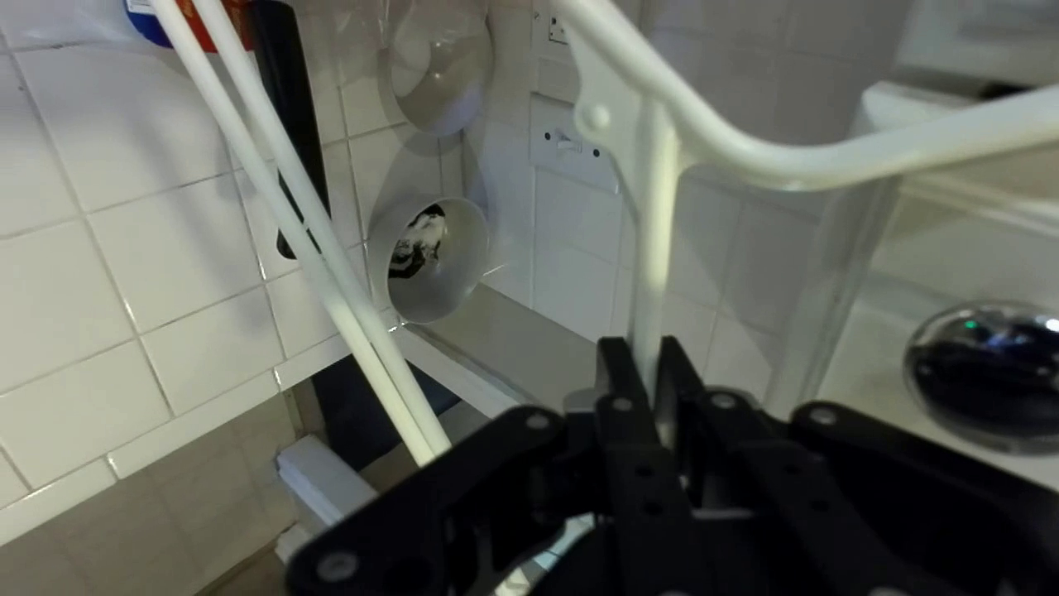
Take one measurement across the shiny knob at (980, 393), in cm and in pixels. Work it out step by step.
Real span ≈ 2.7 cm
Endpoints: (980, 301), (980, 443)
Span in pixels = 443 - 301 = 142 px
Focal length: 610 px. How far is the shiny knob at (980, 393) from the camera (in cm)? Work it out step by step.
Depth = focal length · real span / span in pixels = 610 · 2.7 / 142 = 11.6 cm
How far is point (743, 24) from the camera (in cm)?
43.4
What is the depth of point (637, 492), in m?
0.092
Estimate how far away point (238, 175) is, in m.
0.518
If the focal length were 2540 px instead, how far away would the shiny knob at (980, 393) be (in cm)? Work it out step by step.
Depth = focal length · real span / span in pixels = 2540 · 2.7 / 142 = 48.3 cm
